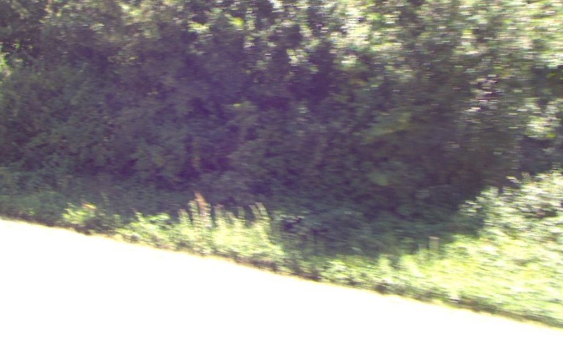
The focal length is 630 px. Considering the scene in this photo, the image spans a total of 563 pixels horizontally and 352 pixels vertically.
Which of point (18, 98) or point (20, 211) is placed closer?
point (20, 211)

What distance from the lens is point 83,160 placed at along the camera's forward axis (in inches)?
841

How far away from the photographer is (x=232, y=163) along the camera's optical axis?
727 inches

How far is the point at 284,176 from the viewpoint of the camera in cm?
2022

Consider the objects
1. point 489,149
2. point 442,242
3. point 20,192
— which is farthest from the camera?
point 20,192

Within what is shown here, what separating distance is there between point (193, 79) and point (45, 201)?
6.22 metres

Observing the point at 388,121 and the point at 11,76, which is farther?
the point at 11,76

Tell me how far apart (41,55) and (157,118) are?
31.8 feet

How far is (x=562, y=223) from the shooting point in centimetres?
1662

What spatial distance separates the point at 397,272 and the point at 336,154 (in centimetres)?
483

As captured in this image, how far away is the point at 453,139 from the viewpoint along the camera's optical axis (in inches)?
681

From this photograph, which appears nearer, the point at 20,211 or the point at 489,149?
the point at 489,149

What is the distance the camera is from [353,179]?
18.7 meters

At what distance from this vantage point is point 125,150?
66.7 feet

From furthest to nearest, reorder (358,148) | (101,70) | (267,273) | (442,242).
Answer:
(101,70)
(358,148)
(442,242)
(267,273)

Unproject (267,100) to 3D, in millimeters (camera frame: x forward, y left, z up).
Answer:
(19403, 474, 2199)

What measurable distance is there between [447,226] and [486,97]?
10.8 ft

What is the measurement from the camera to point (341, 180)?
18.8 m

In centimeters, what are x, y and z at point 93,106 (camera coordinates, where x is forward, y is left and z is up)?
(2130, 655, 234)

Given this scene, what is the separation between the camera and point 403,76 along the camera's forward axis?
54.0 feet

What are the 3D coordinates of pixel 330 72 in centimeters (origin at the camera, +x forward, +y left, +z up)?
(1973, -142, 303)

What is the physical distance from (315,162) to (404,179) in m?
2.55

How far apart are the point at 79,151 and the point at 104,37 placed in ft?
15.2
